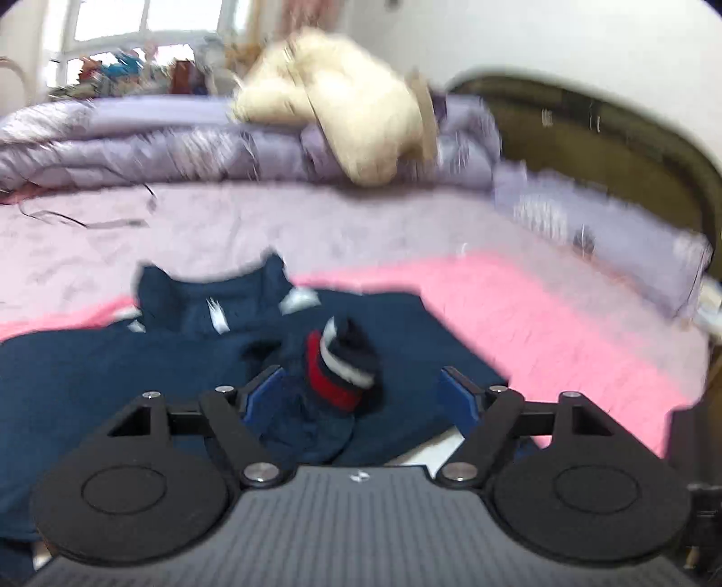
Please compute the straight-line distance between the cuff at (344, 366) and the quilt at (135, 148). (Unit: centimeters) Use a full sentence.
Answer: The segment joining the cuff at (344, 366) and the quilt at (135, 148) has a length of 72.0 cm.
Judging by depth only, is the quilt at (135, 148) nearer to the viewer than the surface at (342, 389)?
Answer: No.
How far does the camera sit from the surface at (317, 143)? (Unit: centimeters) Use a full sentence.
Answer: The surface at (317, 143) lies at roughly 73.9 cm from the camera.
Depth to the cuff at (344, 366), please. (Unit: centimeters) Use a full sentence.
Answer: The cuff at (344, 366) is at a depth of 21.0 cm.
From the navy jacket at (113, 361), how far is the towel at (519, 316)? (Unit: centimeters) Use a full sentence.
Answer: Measured point to point, the navy jacket at (113, 361) and the towel at (519, 316) are 49.5 cm apart.
